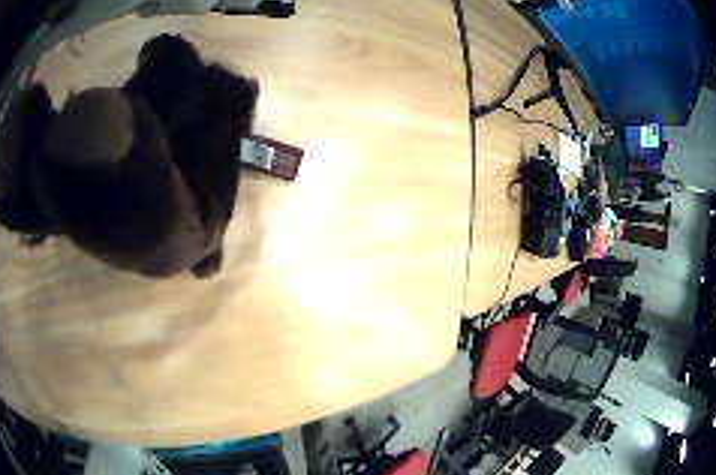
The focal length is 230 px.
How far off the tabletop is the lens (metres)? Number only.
0.189
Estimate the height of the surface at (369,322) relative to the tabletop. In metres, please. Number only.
0.000
